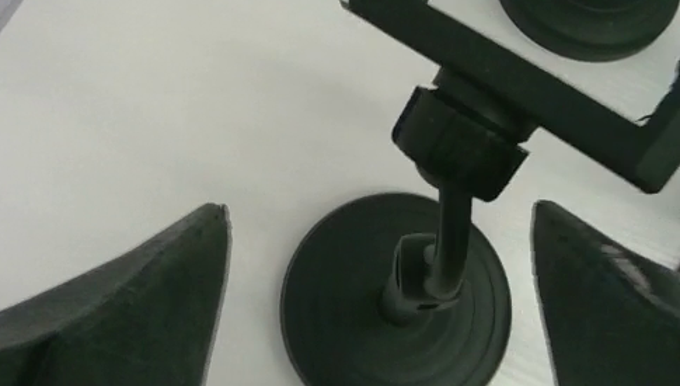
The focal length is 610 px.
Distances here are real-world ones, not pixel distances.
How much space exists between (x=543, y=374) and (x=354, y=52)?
0.196 m

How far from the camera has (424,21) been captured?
113mm

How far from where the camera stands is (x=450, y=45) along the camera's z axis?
11.1 centimetres

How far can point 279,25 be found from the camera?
0.345m

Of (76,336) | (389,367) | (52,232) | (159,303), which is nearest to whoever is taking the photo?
(76,336)

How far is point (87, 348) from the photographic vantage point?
0.083 meters

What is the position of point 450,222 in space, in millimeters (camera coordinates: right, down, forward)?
(23, 6, 124)

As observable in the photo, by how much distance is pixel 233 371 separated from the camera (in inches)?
11.81

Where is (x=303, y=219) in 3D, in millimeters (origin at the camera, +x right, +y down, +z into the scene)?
(-18, 13, 317)

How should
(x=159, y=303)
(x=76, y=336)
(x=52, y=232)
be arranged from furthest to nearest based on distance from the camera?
1. (x=52, y=232)
2. (x=159, y=303)
3. (x=76, y=336)

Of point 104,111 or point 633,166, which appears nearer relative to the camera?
point 633,166

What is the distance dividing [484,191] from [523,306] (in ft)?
0.678

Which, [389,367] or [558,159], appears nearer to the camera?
[389,367]

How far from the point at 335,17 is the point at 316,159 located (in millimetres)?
86

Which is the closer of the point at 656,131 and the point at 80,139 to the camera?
the point at 656,131

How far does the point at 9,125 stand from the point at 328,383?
8.50 inches

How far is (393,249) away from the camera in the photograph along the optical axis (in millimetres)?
298

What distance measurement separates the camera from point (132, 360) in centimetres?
9.7

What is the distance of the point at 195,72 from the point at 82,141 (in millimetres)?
69

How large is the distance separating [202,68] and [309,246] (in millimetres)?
120

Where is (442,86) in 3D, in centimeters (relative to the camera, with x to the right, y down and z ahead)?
(2.0, -2.0, 11.4)

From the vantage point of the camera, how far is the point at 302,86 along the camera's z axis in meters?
0.336

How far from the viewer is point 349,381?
0.284 meters
